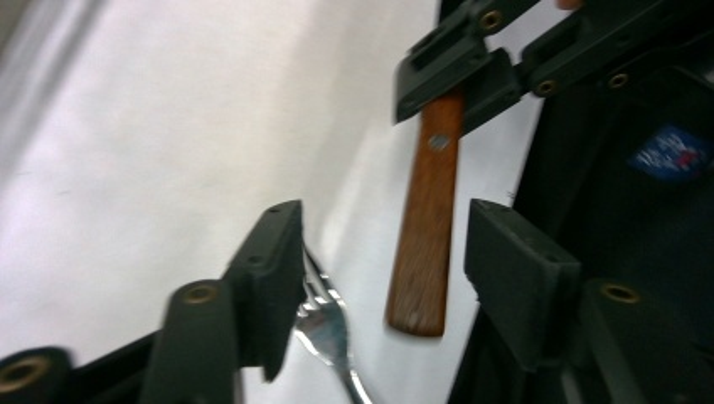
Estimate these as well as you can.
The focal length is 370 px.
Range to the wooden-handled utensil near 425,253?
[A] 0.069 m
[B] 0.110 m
B
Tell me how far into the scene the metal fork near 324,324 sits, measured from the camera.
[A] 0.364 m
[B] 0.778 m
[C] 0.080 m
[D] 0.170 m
D
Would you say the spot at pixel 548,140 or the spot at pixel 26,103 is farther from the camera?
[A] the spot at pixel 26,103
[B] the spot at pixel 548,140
B
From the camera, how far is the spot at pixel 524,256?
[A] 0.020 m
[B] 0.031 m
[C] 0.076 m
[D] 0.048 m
C
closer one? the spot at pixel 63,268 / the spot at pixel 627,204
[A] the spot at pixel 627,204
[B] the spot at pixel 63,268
B
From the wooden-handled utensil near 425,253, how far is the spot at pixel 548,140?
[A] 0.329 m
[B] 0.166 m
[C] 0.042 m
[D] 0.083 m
B
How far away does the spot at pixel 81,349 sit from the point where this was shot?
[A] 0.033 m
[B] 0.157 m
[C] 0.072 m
B
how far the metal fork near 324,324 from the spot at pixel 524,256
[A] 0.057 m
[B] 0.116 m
B
